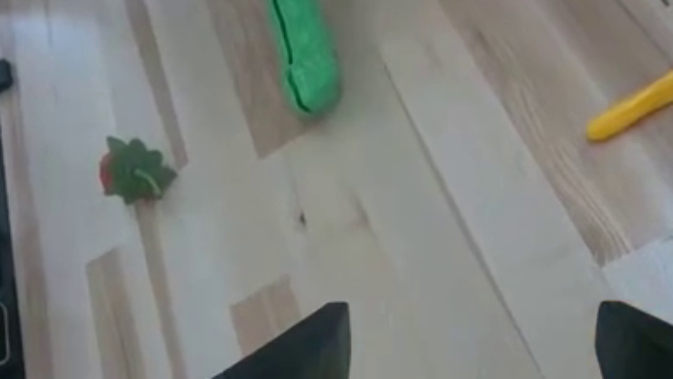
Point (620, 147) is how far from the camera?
24.6 cm
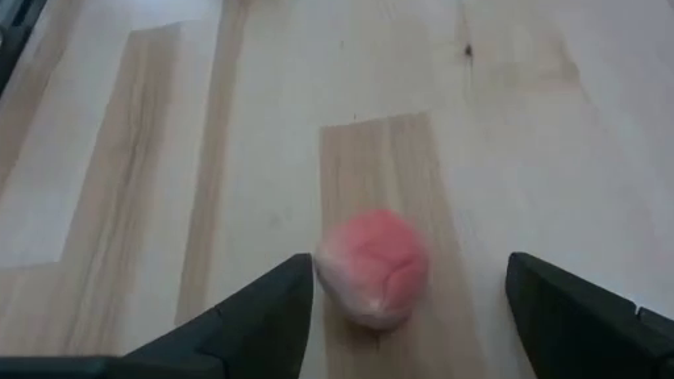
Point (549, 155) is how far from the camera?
12.5 cm
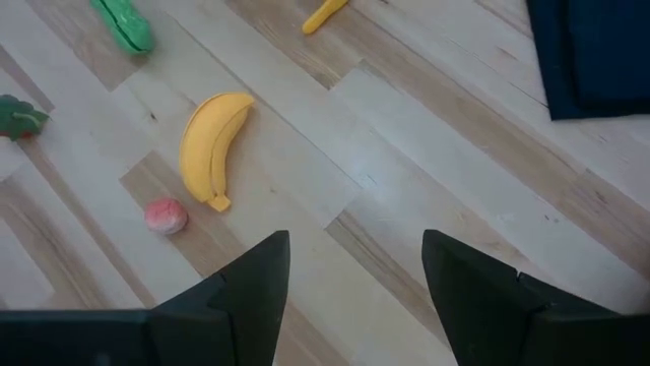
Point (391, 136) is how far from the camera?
26.9 cm
